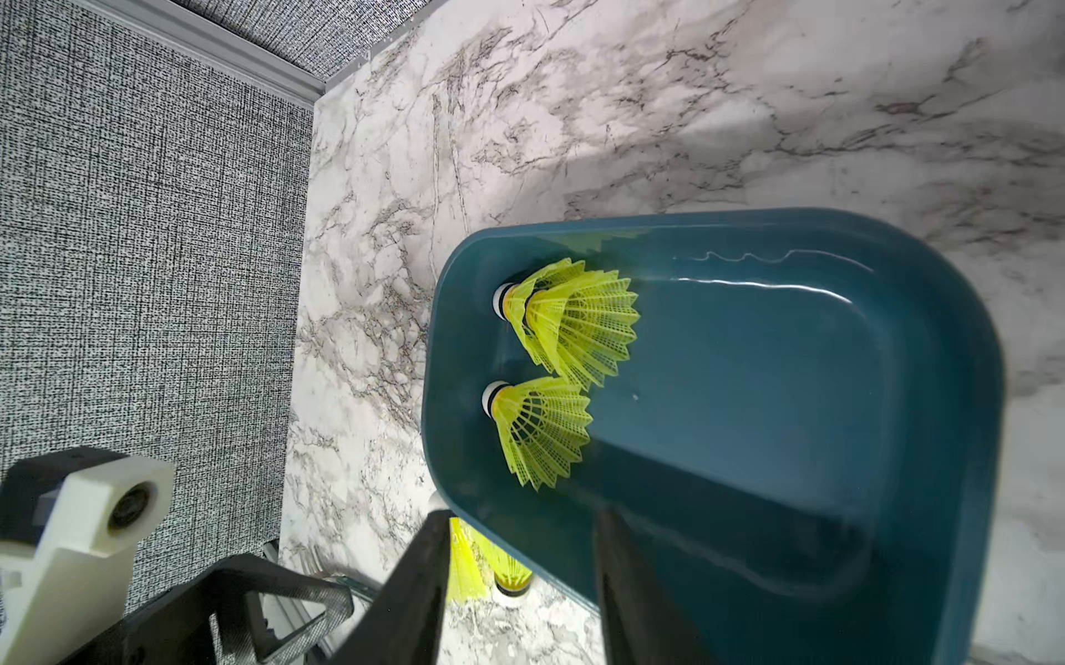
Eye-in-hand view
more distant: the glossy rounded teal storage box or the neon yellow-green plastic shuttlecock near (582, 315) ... The neon yellow-green plastic shuttlecock
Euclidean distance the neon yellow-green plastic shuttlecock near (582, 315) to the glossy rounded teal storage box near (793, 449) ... 11.9 cm
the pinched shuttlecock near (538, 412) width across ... 5.9 cm
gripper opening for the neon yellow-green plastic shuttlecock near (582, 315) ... 6.2 cm
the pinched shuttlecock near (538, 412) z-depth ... 25.6 cm
